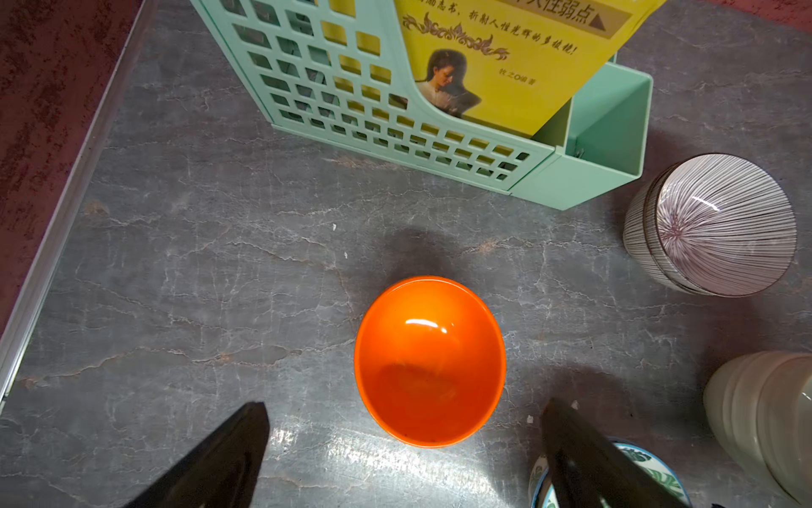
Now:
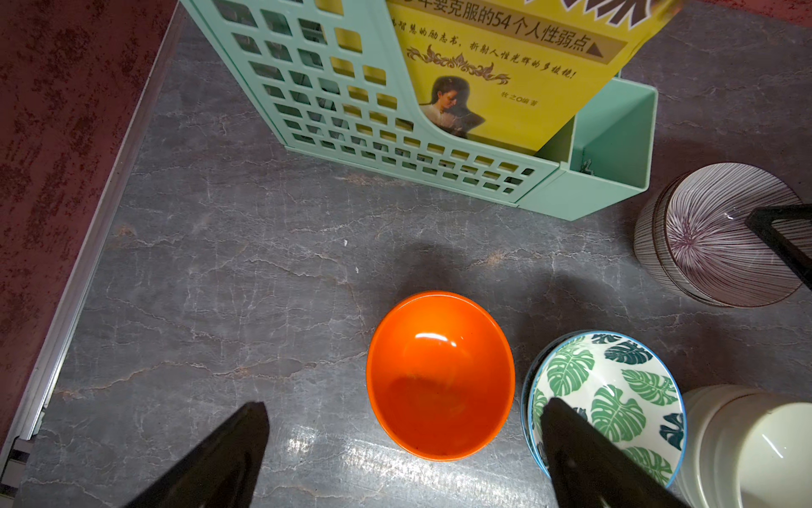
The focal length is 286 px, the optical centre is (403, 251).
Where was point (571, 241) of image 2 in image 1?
[562, 231]
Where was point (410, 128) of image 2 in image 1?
[404, 106]
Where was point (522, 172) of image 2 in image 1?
[516, 156]
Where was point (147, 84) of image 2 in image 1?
[122, 54]
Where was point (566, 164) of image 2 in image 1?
[562, 148]
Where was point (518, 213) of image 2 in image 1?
[511, 202]
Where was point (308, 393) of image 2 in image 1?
[292, 380]
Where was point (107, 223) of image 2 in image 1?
[77, 200]
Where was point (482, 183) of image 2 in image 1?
[476, 168]
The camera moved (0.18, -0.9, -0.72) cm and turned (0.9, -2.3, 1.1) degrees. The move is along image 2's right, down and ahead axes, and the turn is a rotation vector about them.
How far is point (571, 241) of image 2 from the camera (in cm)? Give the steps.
Same point in image 1: (562, 231)
Lens distortion: small
With the camera's turn undone = (562, 231) rotated by (-0.9, 2.3, -1.1) degrees = (577, 232)
Parallax in y = 232 − 241 = -9 px, too small to triangulate
Estimated depth ≈ 30.2 cm
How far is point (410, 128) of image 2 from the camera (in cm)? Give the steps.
Same point in image 1: (404, 106)
Lens distortion: small, but non-square pixels can throw off triangulation
Estimated depth ≈ 22.5 cm
